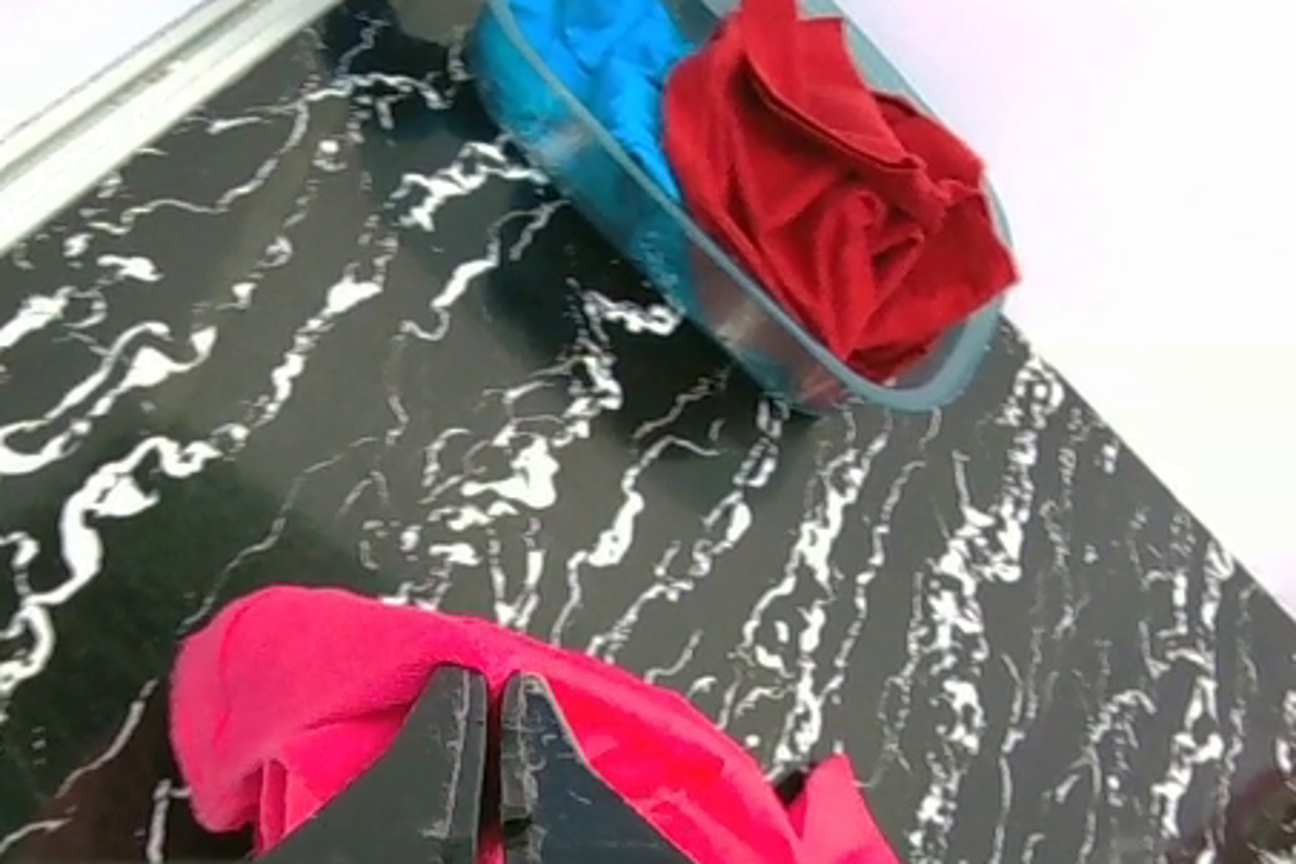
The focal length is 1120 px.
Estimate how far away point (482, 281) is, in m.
0.579
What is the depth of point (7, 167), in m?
0.469
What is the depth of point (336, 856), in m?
0.087
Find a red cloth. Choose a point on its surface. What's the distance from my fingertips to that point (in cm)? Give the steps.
Where the fingertips would meet: pixel (499, 707), depth: about 14.9 cm
Red cloth: pixel (831, 187), depth: about 56.9 cm
Ahead = object depth - fingertip depth = 56.9 - 14.9 = 42.0 cm
Right of the fingertips: about 16.5 cm
Down from the fingertips: about -21.2 cm
Straight-line distance = sqrt(ahead^2 + right^2 + down^2) = sqrt(42.0^2 + 16.5^2 + (-21.2)^2) = 49.9 cm
